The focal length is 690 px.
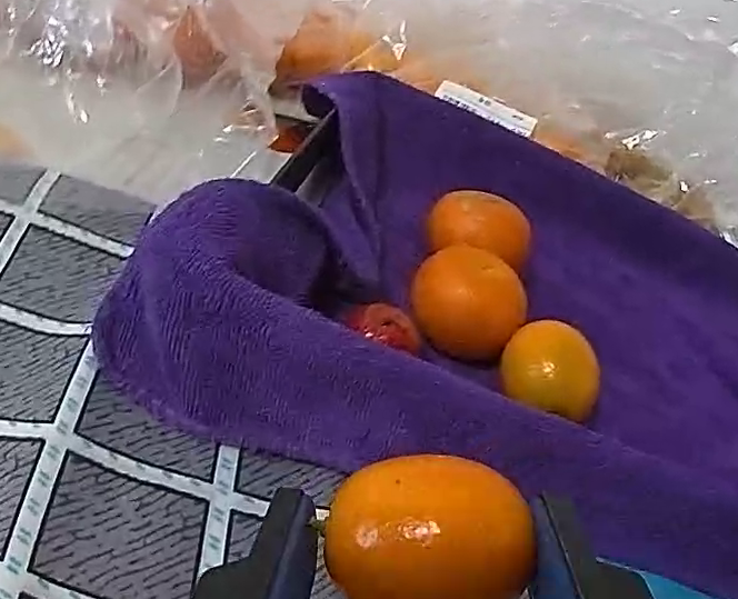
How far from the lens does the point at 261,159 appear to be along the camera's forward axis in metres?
0.23

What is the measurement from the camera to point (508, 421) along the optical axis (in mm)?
163

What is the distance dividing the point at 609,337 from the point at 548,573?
0.19m

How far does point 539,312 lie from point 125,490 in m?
0.17

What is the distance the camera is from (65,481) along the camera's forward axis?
144 millimetres

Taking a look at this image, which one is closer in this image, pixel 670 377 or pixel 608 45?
pixel 670 377

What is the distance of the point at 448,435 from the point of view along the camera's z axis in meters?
0.17

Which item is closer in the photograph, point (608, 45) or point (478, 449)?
point (478, 449)

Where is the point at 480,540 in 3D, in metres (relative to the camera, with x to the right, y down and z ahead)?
(0.017, 0.037, 0.099)

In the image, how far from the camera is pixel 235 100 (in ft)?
0.85

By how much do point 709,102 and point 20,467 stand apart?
432 mm

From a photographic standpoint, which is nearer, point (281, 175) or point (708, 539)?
point (708, 539)

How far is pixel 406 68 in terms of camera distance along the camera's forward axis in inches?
14.32

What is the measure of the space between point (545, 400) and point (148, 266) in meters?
0.12

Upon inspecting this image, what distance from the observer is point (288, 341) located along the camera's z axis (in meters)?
0.16

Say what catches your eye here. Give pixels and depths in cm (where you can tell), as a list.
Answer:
- purple towel (666, 387): 25.9 cm
- small red fruit (382, 322)

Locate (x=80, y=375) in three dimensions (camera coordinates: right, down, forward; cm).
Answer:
(-7.7, 1.9, 16.9)

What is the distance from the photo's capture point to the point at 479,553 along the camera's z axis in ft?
0.32
